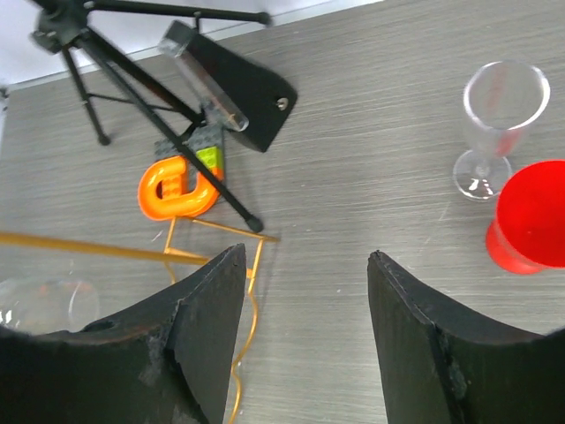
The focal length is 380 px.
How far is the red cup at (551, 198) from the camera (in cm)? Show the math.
True span ≈ 8.1 cm
Edges: (546, 161), (561, 267)
Span in the image = sqrt((561 - 546)^2 + (267 - 161)^2) = 107 px
Depth = focal length * true span / span in the image = 380 * 8.1 / 107 = 28.8 cm
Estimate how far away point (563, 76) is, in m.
0.450
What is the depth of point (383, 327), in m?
0.115
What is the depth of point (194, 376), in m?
0.086
